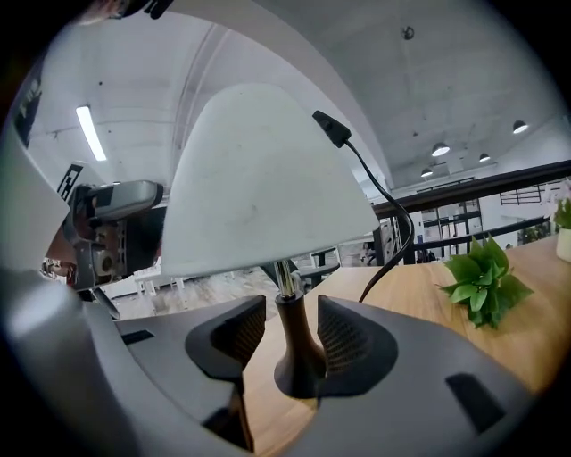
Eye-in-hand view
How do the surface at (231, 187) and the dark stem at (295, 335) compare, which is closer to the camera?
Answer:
surface at (231, 187)
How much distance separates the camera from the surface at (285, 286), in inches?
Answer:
6.0
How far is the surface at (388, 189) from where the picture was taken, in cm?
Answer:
483.2
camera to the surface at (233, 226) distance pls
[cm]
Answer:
5.8
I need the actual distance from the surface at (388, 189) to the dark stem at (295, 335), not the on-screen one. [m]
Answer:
6.587
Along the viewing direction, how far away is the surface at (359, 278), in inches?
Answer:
18.7
